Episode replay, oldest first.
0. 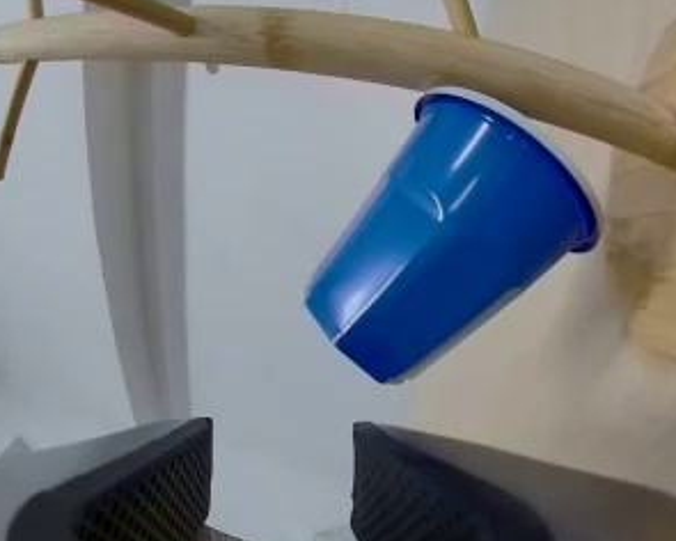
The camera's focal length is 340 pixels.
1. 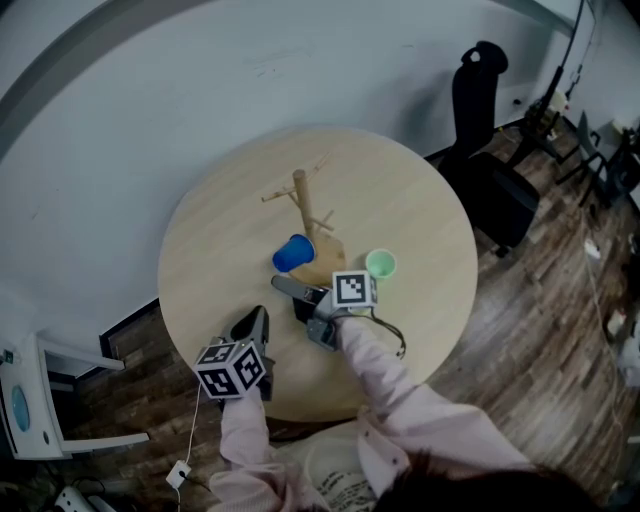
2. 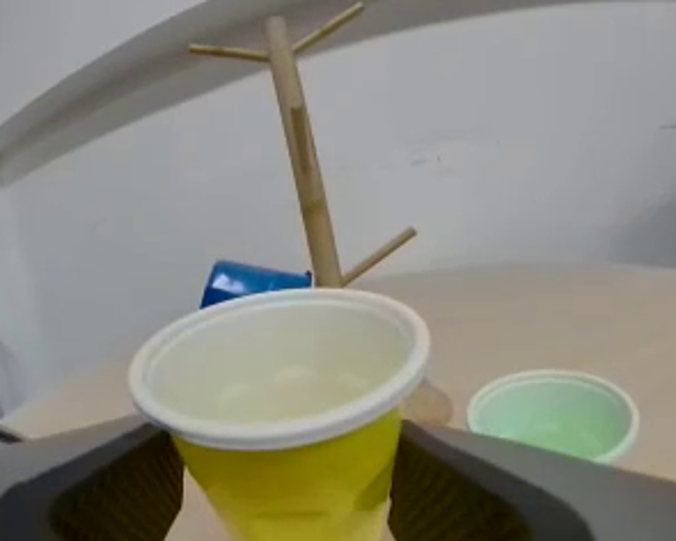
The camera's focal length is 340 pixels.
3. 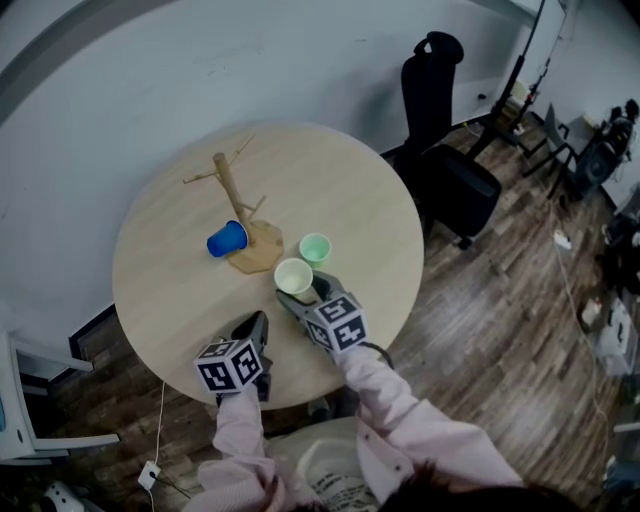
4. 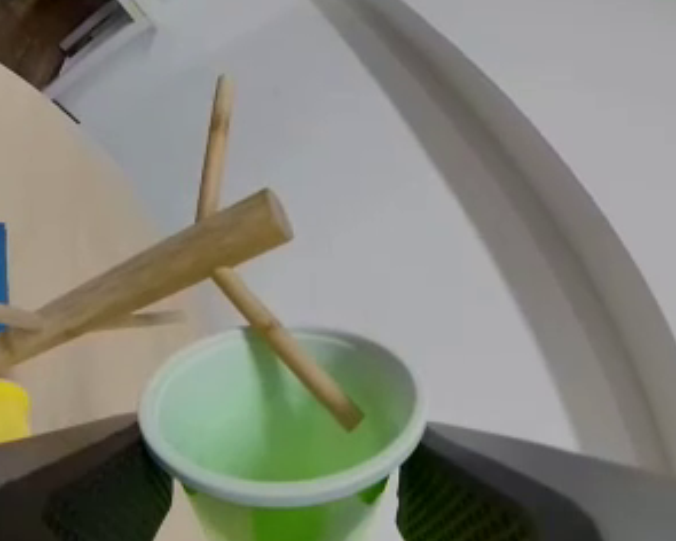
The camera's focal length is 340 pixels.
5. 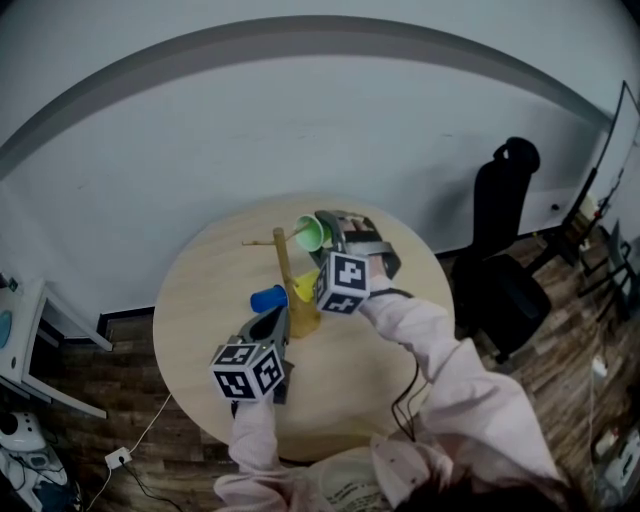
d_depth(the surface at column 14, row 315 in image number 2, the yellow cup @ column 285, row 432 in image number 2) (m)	0.963
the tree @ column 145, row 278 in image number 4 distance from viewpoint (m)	0.114
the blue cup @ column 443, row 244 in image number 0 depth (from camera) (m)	0.082
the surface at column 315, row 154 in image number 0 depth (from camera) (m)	0.695
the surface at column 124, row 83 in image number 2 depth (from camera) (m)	0.857
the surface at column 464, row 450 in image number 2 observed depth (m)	0.087
